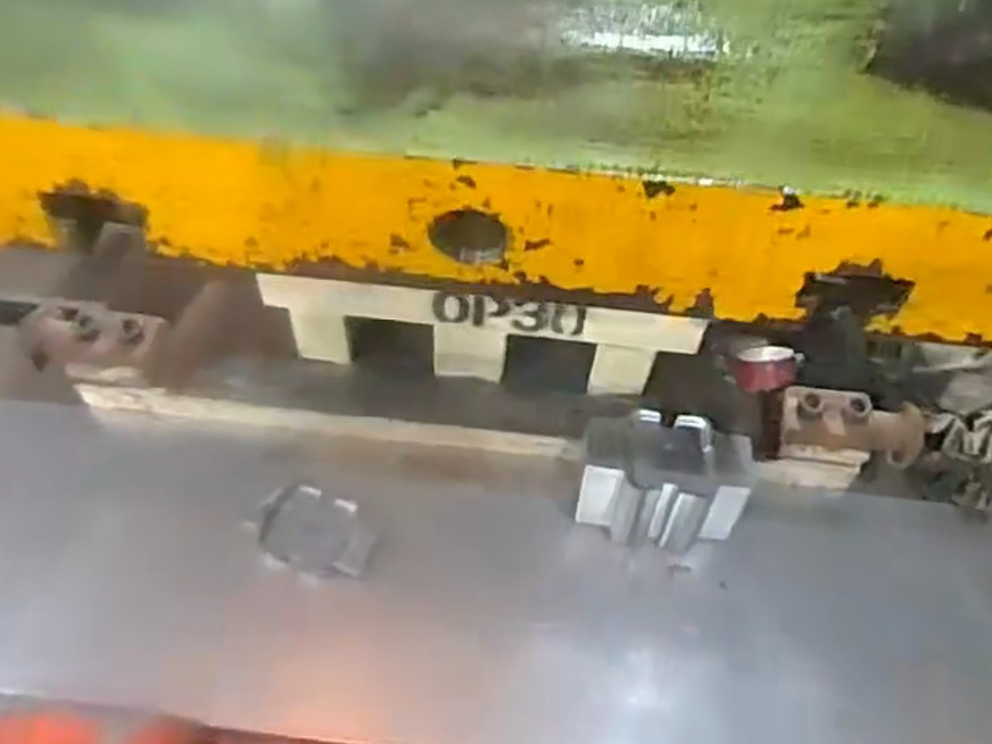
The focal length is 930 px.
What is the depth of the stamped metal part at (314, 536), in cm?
62.7
